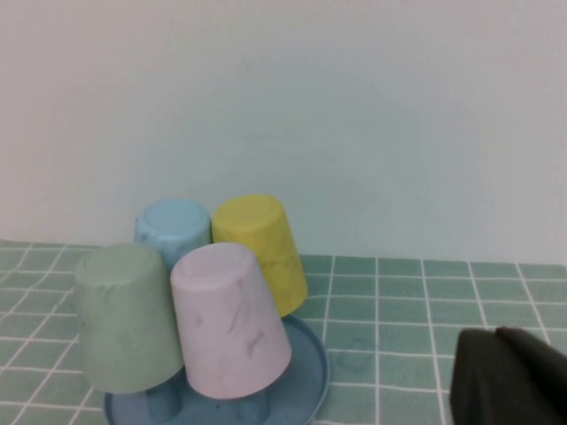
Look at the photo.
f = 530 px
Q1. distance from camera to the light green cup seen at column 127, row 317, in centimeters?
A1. 34.2 cm

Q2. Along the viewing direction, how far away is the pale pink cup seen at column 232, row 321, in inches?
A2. 12.9 in

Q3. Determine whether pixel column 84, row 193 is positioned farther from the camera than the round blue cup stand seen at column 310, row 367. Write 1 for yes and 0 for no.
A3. 1

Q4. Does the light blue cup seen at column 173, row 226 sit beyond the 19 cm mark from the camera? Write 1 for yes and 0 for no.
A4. 1

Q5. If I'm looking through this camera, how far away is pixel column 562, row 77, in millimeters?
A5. 464 mm

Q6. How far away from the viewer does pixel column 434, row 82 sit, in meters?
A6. 0.484 m

